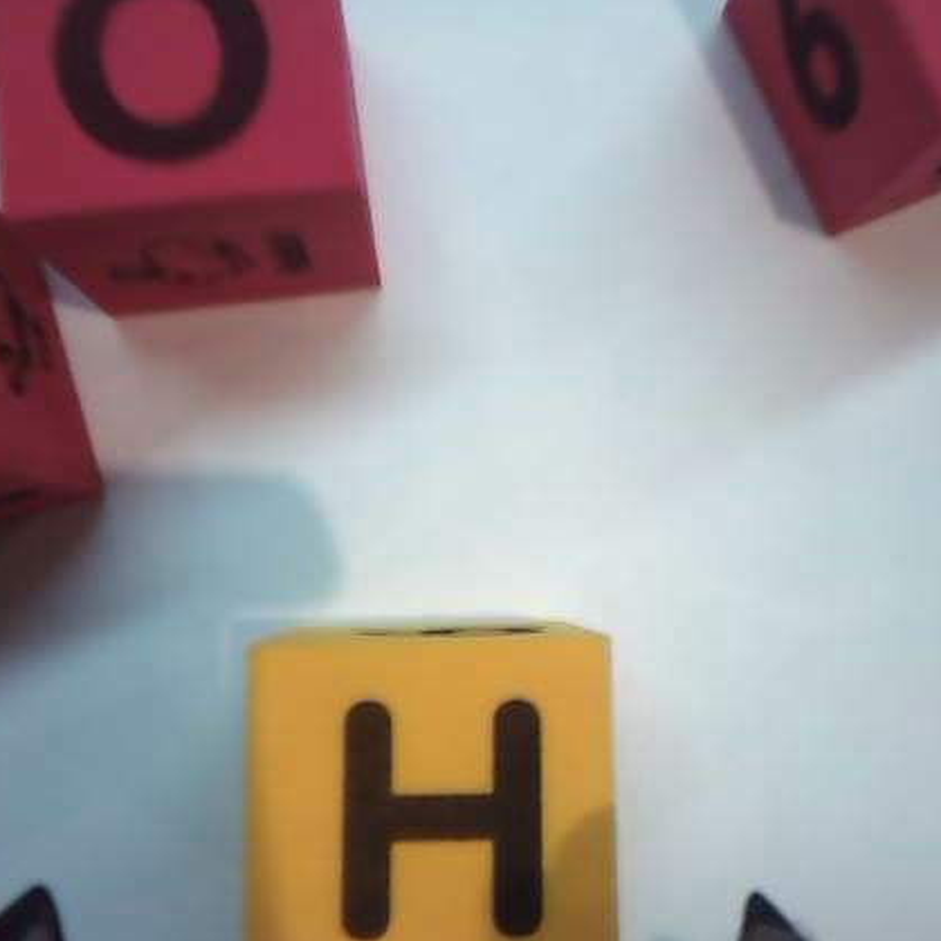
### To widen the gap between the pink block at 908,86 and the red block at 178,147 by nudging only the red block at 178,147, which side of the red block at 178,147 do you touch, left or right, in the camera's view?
Right.

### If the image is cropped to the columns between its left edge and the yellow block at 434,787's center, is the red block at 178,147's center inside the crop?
Yes.

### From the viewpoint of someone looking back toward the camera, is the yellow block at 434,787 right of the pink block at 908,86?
Yes.

